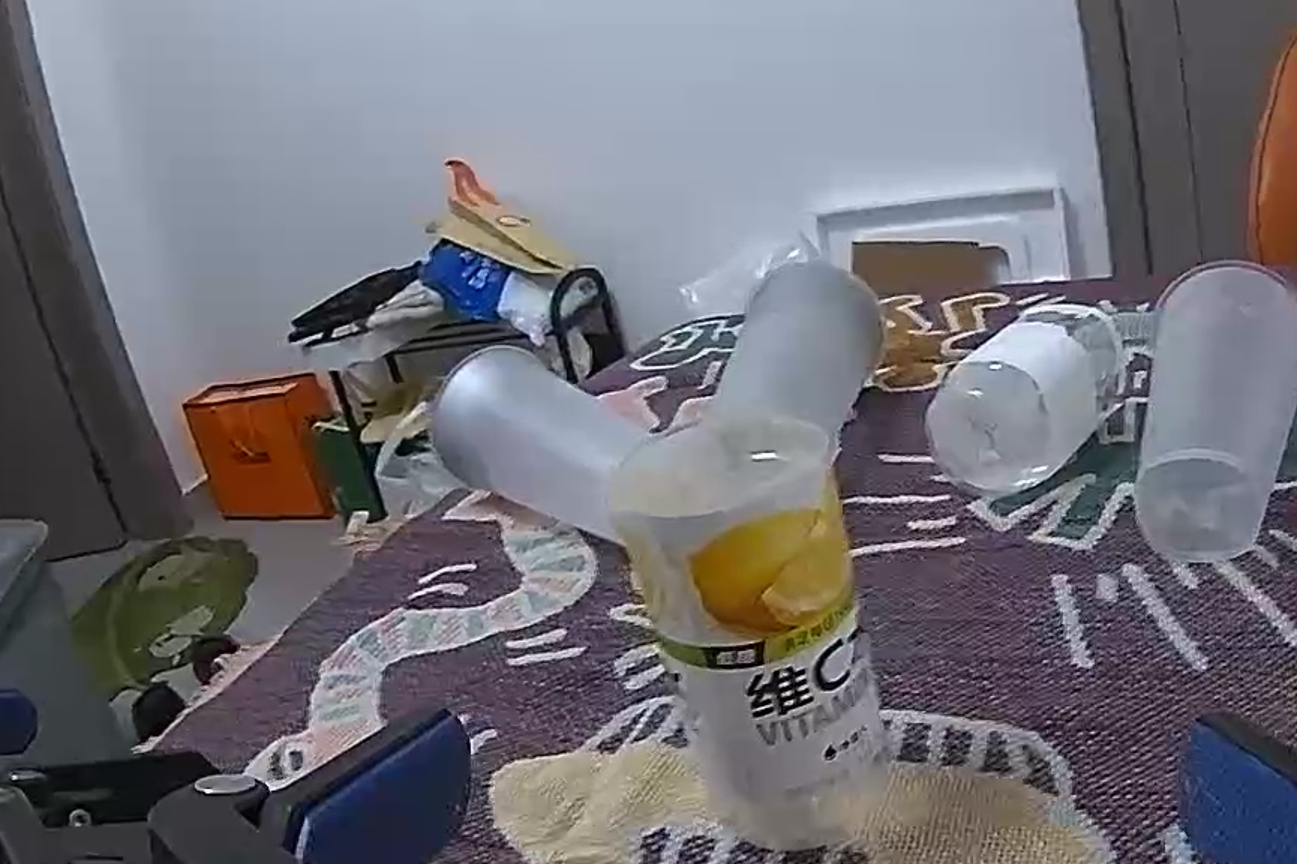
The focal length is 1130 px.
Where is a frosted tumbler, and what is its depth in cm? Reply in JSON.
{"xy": [811, 329], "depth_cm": 59.5}
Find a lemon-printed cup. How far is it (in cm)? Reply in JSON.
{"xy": [727, 510], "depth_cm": 28.6}
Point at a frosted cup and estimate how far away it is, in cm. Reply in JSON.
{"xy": [1236, 342], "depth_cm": 47.6}
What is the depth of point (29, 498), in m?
2.616
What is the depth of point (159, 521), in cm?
264.0
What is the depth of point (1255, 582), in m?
0.416
